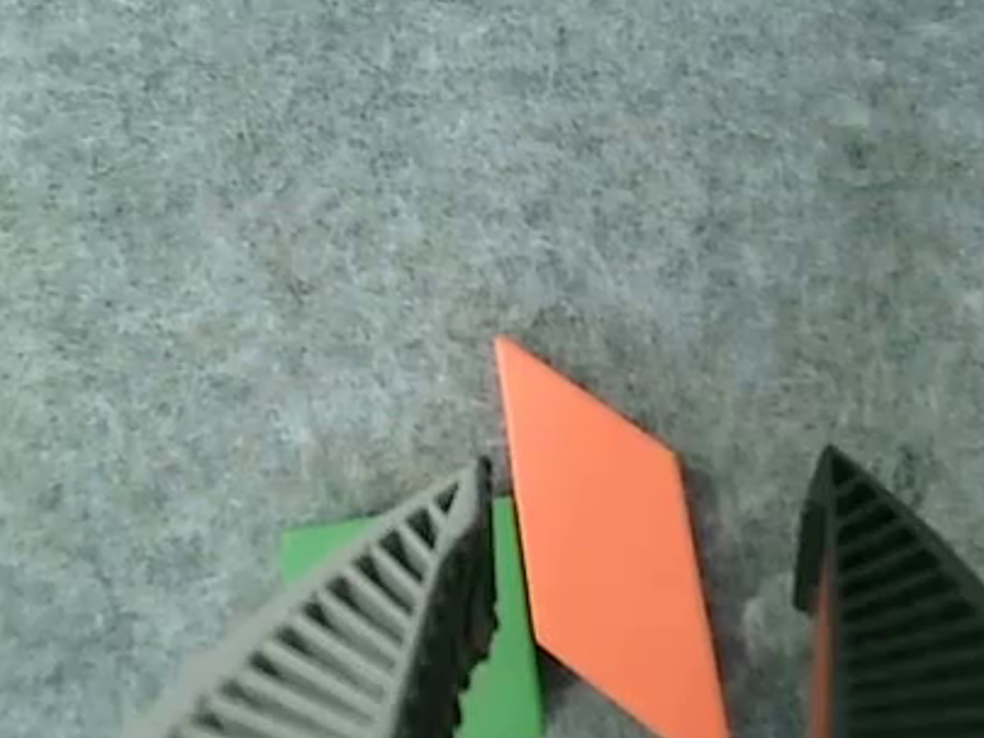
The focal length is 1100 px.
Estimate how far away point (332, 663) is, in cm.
9.6
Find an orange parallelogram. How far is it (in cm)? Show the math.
Position in the image: (607, 554)
Opposite edges: (526, 577), (698, 546)
Size in pixels = sqrt((698 - 526)^2 + (577 - 546)^2) = 175 px
Real size ≈ 2.6 cm
Depth = focal length * real size / size in pixels = 1100 * 2.6 / 175 = 16.3 cm
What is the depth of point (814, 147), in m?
0.19
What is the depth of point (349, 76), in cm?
19.4
